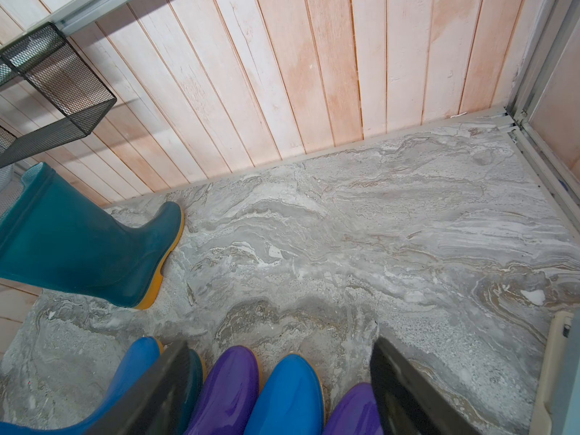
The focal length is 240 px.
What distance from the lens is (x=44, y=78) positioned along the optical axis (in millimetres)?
480

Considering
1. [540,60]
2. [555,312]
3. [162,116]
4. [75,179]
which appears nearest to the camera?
[555,312]

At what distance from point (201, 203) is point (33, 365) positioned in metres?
0.48

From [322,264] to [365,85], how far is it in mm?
329

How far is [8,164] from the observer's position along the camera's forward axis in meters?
0.46

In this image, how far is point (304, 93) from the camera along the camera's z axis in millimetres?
489

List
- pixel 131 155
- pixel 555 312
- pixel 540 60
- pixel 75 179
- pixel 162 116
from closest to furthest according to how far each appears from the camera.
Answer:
pixel 555 312, pixel 540 60, pixel 162 116, pixel 131 155, pixel 75 179

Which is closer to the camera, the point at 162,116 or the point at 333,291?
the point at 333,291

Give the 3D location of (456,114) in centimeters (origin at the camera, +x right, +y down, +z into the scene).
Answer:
(33.6, -19.5, 50.1)

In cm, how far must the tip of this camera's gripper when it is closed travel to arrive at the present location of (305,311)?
30.5

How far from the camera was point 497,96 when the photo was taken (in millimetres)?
471

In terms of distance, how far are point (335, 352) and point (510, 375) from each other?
0.19 m

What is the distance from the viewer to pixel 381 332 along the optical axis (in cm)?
33.9

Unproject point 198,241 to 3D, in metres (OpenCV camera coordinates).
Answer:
(-0.207, 0.050, 0.543)

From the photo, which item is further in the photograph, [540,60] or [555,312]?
[540,60]

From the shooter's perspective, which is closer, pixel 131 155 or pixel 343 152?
pixel 343 152

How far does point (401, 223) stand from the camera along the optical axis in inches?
16.09

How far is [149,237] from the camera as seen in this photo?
50.9cm

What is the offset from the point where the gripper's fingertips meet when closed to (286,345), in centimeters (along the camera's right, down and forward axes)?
(-0.3, 13.0, 27.4)

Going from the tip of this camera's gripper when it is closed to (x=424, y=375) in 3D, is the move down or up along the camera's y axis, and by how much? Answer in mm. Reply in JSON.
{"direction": "down", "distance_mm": 128}

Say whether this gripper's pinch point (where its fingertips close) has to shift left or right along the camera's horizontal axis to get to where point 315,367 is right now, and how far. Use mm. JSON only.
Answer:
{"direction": "right", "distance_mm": 37}

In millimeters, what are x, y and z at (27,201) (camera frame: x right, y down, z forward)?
(-357, -20, 317)

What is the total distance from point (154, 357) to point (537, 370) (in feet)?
1.66

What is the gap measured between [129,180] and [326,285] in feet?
2.12

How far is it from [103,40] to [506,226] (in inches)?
28.62

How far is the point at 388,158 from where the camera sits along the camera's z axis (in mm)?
485

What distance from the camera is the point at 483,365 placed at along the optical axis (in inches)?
11.43
